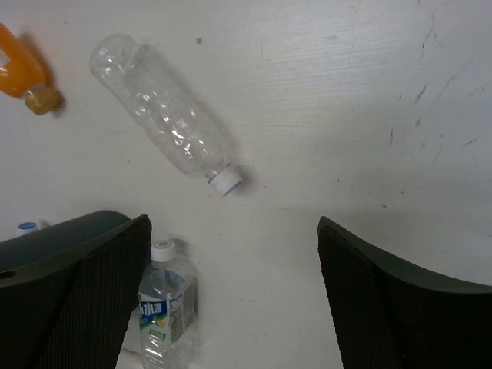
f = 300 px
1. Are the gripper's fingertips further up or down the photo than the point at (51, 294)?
up
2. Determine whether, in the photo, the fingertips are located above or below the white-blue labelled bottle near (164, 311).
above
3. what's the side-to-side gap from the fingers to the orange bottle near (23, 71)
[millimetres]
291 mm left
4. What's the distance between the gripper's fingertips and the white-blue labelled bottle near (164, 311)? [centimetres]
28.4 cm
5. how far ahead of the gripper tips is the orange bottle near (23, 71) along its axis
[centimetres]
28.7 cm
